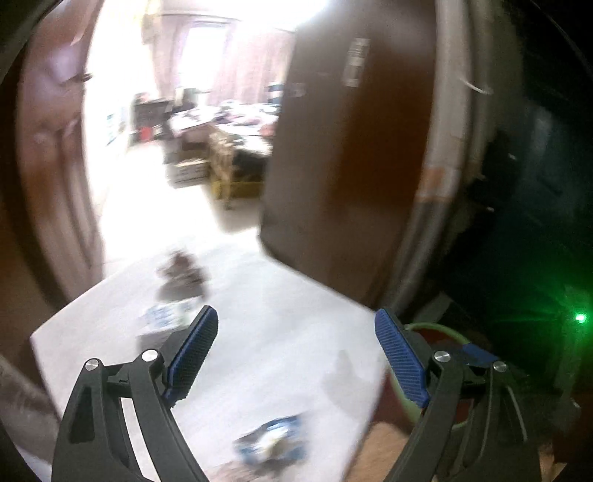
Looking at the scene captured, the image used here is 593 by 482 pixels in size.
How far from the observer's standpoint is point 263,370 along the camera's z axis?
11.74 inches

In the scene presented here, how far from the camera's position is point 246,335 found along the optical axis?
0.342 metres

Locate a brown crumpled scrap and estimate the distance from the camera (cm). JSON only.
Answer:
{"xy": [182, 273], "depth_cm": 36.6}

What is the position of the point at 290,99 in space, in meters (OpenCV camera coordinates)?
(-0.027, -0.632, 0.809)

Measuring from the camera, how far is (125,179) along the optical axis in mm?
1664

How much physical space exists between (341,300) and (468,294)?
111.5cm

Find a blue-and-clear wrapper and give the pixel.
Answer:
(271, 443)

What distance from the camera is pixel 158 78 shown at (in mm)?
2431

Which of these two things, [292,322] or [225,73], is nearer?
[292,322]

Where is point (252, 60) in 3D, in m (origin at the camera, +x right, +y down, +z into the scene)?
(-0.829, -3.509, 3.066)

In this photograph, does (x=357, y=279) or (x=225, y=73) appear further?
(x=225, y=73)

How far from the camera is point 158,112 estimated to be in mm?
2780

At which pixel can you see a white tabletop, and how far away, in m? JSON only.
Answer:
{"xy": [282, 282], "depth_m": 0.456}

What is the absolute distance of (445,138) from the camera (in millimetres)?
260

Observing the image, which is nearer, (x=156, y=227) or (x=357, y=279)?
(x=357, y=279)

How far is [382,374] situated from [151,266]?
0.487m

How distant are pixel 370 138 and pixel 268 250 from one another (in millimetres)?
925

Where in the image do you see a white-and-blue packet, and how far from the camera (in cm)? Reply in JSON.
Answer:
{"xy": [163, 315], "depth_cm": 28.9}

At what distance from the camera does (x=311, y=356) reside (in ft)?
1.095

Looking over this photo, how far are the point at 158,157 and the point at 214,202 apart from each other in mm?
1519

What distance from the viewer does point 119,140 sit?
1.767 metres
